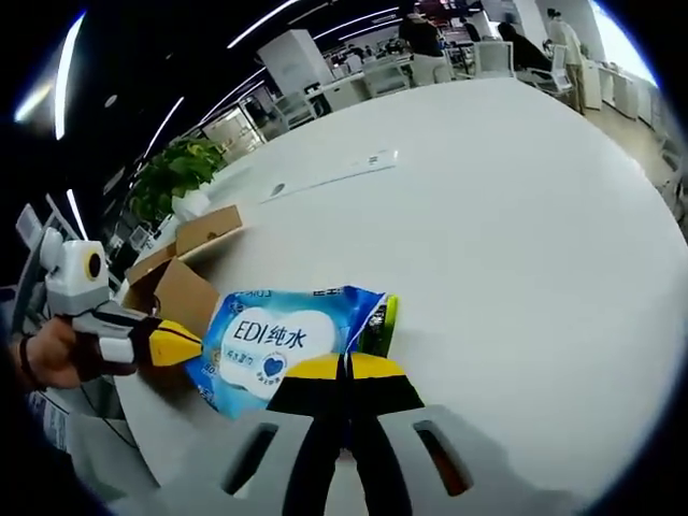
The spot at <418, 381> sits 0.13m from the camera.
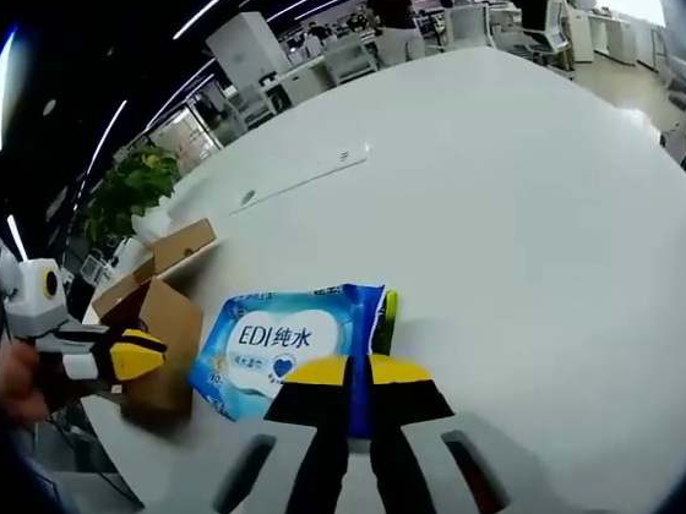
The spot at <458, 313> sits 0.17m from the camera.
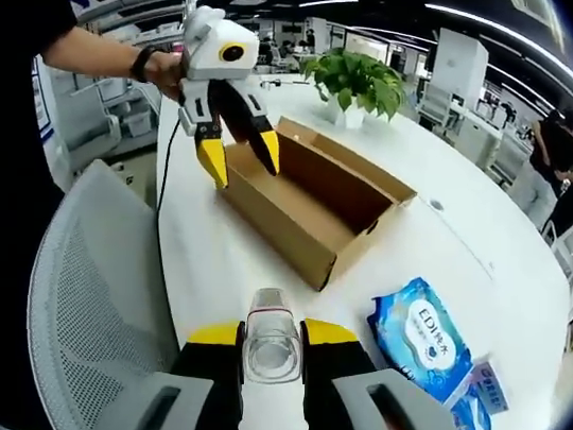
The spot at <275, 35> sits 4.50m from the camera.
